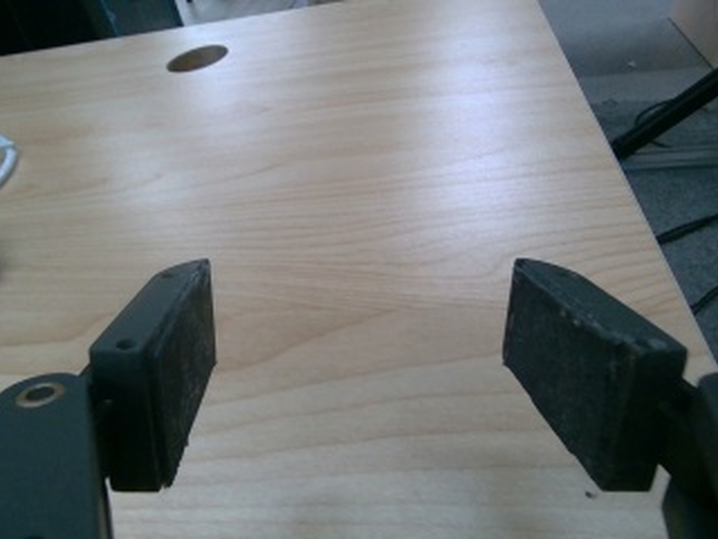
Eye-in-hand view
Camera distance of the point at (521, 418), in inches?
5.3 in
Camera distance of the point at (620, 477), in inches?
2.9 in
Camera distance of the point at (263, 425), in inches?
5.6 in
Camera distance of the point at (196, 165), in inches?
10.0 in
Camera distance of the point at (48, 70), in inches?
16.0 in
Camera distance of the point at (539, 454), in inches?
5.0 in
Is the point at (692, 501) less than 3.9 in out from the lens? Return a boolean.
true
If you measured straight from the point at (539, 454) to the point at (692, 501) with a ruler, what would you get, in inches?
2.5 in
